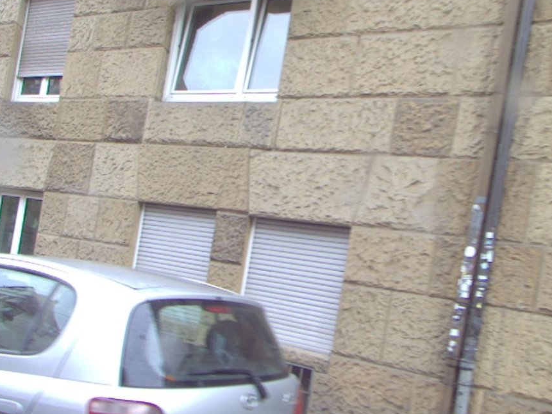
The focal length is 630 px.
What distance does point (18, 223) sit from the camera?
10.4 m

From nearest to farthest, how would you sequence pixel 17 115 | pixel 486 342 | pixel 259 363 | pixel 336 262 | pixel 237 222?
1. pixel 259 363
2. pixel 486 342
3. pixel 336 262
4. pixel 237 222
5. pixel 17 115

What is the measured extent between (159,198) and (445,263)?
4.05 meters

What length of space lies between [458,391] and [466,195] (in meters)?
1.88

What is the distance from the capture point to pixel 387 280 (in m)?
6.62

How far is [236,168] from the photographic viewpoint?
7.96 metres

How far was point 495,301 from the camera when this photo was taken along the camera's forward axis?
5.98 metres

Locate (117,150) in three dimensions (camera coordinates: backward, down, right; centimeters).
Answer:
(-920, -74, -224)

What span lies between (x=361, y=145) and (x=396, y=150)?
0.42 metres

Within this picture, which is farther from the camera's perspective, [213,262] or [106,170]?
[106,170]

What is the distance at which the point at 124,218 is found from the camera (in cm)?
889

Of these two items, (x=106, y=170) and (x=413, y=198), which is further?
(x=106, y=170)

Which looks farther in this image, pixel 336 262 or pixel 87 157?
pixel 87 157

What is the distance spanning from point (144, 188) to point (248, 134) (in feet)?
5.86

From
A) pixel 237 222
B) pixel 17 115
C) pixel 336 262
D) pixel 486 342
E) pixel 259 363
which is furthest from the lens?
pixel 17 115

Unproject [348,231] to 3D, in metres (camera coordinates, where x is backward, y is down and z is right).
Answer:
(-7.12, 0.27, 0.82)

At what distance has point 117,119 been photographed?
931 centimetres

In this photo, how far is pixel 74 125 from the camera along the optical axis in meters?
9.84

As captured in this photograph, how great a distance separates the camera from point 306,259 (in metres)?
7.34

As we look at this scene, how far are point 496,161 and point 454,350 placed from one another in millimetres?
1823

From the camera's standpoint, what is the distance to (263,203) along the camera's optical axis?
763 cm

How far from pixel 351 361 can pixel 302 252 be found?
140cm

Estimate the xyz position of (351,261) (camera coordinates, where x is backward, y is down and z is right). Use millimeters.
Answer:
(-6874, 575, 827)
